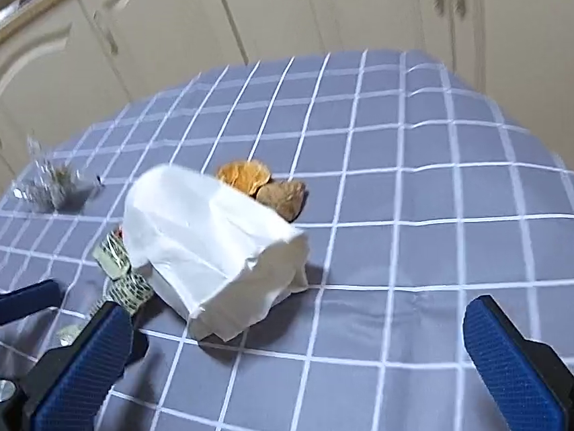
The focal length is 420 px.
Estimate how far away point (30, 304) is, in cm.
21.0
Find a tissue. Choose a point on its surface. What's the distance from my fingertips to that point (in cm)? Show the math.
Where the fingertips would meet: pixel (301, 300), depth ≈ 12.9 cm
Tissue: pixel (214, 248), depth ≈ 17.5 cm
Ahead = object depth − fingertip depth = 17.5 − 12.9 = 4.6 cm
Right of the fingertips ≈ -3.7 cm
Down from the fingertips ≈ -1.0 cm
Straight-line distance = √(ahead² + right² + down²) = √(4.6² + (-3.7)² + (-1.0)²) = 6.0 cm
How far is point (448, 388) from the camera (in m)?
0.147
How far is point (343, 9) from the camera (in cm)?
95.8
